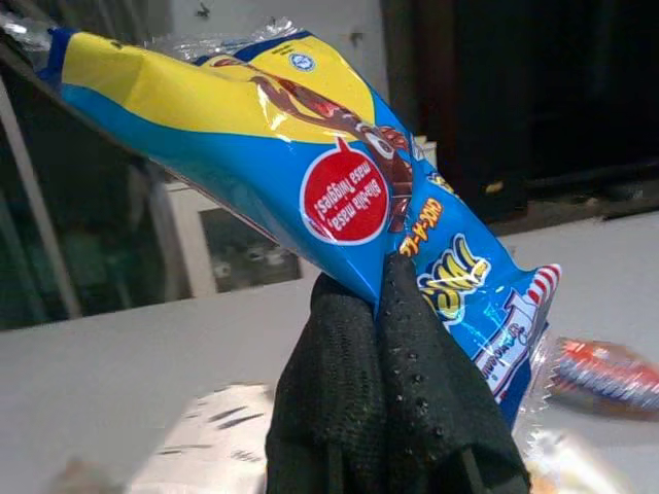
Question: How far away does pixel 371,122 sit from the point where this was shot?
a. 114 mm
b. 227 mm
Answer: a

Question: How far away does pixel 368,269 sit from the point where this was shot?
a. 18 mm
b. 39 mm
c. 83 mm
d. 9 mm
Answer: c

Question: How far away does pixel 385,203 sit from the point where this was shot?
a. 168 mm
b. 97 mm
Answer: b

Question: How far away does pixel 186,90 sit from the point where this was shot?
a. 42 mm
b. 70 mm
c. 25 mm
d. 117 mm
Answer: b

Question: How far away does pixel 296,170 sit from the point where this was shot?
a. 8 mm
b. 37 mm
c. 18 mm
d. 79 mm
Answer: d

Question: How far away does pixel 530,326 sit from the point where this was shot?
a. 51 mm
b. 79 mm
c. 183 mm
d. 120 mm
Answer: d

